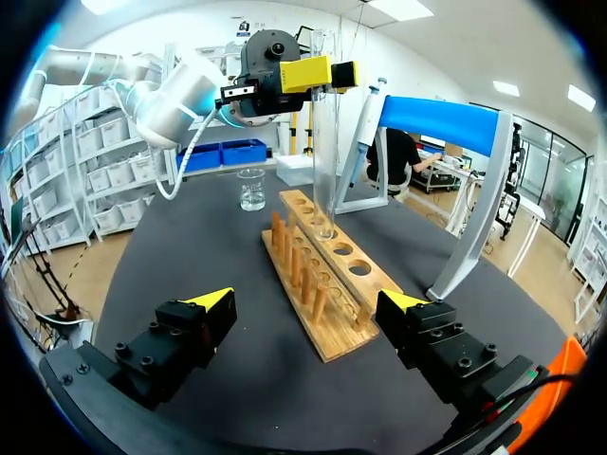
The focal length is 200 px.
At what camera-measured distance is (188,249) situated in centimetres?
31.0

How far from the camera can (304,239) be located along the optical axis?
0.329 meters

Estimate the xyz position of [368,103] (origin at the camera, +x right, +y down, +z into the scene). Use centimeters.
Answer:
(11.4, -21.9, 31.5)

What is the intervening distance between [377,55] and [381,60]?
11.5 centimetres

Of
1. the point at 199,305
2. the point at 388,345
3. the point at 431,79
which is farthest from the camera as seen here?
the point at 431,79

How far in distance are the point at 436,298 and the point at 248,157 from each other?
69.68 inches

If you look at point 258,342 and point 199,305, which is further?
point 258,342

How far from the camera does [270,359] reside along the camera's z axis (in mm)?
166

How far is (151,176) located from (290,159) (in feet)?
5.019

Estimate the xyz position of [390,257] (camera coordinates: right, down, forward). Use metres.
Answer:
(0.141, 0.061, 0.317)

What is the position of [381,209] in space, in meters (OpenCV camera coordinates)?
(0.185, -0.029, 0.476)

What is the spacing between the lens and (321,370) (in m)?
0.158

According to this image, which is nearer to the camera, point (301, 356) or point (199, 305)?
point (199, 305)

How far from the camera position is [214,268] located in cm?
27.8

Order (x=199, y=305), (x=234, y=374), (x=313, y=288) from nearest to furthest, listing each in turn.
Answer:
(x=199, y=305) < (x=234, y=374) < (x=313, y=288)

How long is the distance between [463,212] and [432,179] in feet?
5.491

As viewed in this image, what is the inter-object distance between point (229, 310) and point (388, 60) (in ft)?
11.941

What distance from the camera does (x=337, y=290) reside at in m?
0.239

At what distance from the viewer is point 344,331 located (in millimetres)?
187

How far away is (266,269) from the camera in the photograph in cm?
28.6

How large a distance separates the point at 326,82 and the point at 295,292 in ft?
0.722

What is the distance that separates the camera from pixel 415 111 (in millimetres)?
258

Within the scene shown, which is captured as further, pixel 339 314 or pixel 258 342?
pixel 339 314
